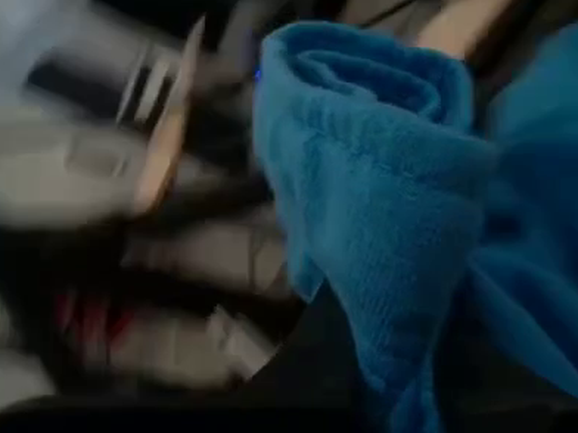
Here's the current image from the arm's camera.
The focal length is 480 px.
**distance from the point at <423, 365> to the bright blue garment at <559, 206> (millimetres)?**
approx. 87 millimetres

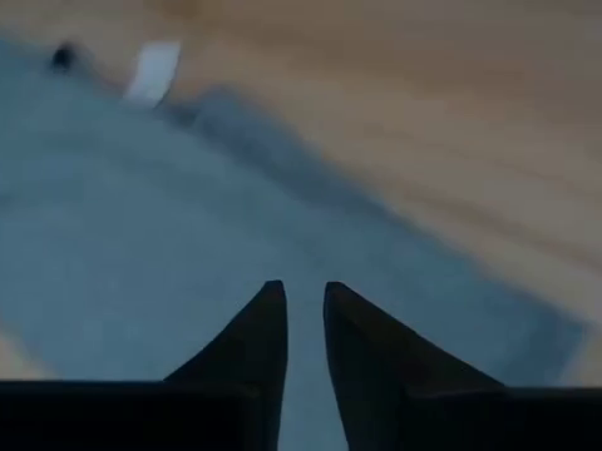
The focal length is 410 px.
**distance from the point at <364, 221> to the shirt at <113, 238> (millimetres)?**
approx. 169 millimetres

